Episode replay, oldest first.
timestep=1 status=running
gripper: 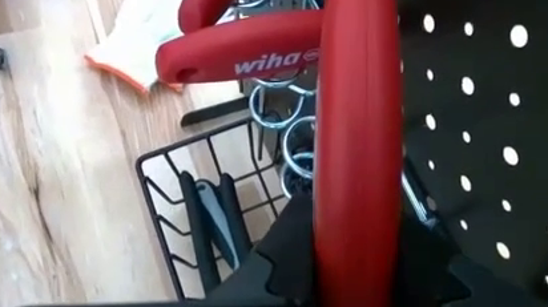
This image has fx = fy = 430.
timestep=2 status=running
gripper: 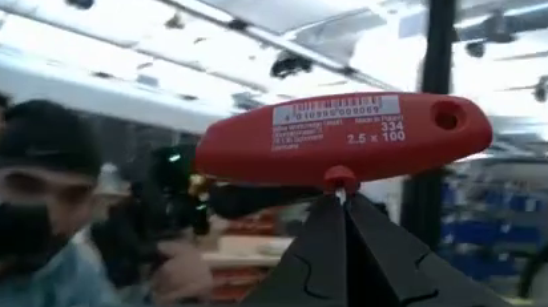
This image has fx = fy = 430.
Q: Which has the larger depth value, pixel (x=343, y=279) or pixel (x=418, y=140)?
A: pixel (x=418, y=140)
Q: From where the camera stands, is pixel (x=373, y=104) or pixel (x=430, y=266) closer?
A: pixel (x=430, y=266)
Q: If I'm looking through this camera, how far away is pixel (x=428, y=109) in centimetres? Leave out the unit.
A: 10.8
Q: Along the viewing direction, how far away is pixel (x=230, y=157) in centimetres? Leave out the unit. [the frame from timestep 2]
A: 11.1
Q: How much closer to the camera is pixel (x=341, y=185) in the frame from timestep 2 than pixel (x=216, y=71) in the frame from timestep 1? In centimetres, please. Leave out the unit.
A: 3.6
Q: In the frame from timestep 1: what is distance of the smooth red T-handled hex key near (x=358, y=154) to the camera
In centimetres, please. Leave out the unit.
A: 7.4
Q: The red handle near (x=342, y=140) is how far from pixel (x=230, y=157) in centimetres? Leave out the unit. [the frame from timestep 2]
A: 2.9
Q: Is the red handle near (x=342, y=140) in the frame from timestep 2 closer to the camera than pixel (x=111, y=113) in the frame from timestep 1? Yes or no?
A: yes
